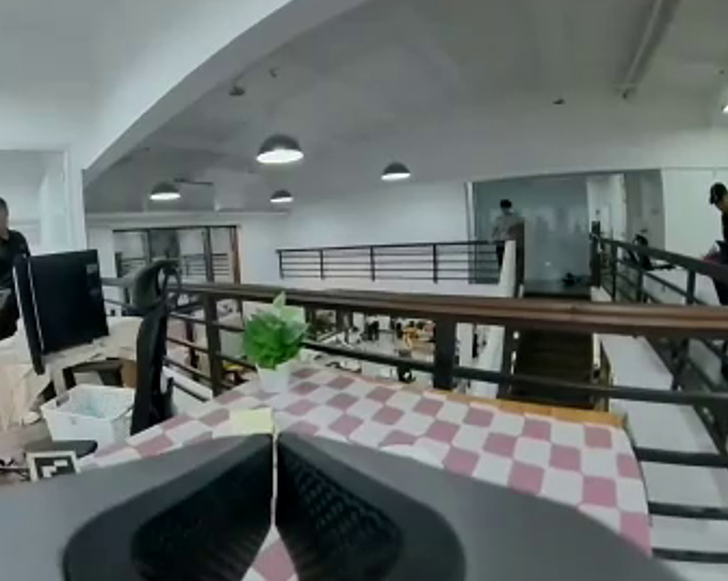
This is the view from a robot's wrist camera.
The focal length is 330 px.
> Is point <126, 79> more remote from the camera than point <531, 66>?
No.
> Less than 10 m from the camera: is that where point <330, 222> is?
Yes.
> How far is point <304, 378> from me, looking through this camera? (in meters) Leave out the unit.
1.01
> Which is closer: point <295, 24>, point <345, 183>?
point <295, 24>
> From the camera, how far is point <193, 226>? (in meters) Leave out the unit.
5.60
